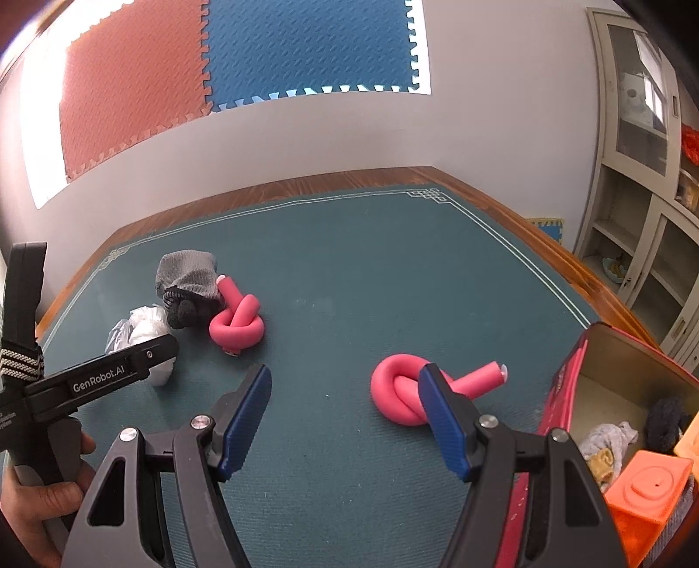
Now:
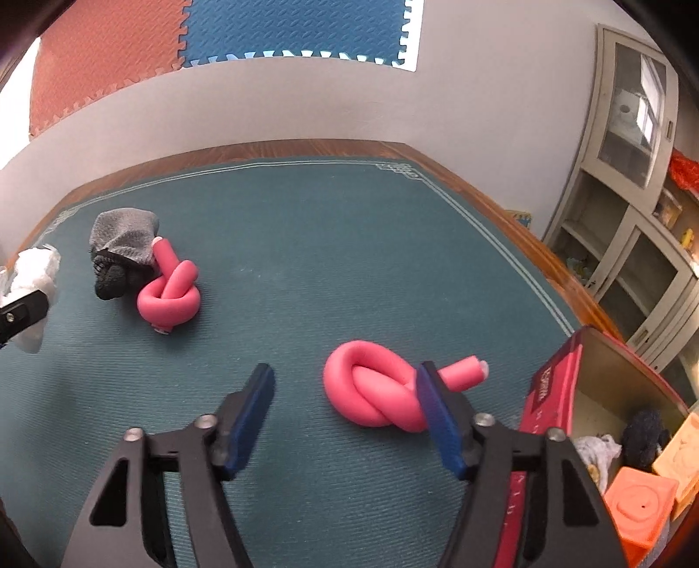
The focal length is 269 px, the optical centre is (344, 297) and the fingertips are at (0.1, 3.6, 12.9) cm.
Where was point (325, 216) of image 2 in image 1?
[365, 248]
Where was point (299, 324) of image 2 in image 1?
[349, 344]
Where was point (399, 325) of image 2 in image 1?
[433, 339]
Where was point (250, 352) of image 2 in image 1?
[310, 370]
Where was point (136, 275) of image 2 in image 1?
[204, 308]
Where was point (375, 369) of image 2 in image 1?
[412, 378]
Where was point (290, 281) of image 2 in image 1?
[340, 308]
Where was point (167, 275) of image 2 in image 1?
[234, 307]
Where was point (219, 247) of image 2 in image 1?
[274, 281]
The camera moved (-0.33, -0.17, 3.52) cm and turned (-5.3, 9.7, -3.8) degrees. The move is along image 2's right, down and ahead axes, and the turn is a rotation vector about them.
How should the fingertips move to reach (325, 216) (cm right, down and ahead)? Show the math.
Same point in image 1: (365, 248)
Lens distortion: small
Without the rotation = (365, 248) rotated by (5.3, -9.7, 3.8) degrees = (323, 222)
Parallax in y = 222 - 216 = 6 px, too small to triangulate
Estimated depth ~ 28.0 cm
Right of the camera ~ -2.0 cm
Down from the camera ~ -8.7 cm
From the fingertips = (right, down, depth) - fingertips = (-2.0, -8.7, 28.0) - (0.1, 3.6, 12.9) = (-2.1, -12.3, 15.1) cm
Is that point where the fingertips would close? no
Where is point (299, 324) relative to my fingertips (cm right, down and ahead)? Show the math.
Same point in image 1: (349, 344)
Lens distortion: small
Without the rotation = (349, 344) rotated by (5.3, -9.7, 3.8) degrees = (301, 318)
Parallax in y = 318 - 324 = -6 px, too small to triangulate
Estimated depth ~ 17.4 cm
Right of the camera = (x - centre x) * depth / focal length = (299 - 344) * 17.4 / 269 = -2.9 cm
Down from the camera = (y - centre y) * depth / focal length = (324 - 297) * 17.4 / 269 = 1.7 cm
From the fingertips = (right, down, depth) - fingertips = (-2.9, 1.7, 17.4) - (0.1, 3.6, 12.9) = (-3.0, -1.9, 4.5) cm
Is that point where the fingertips would close? no
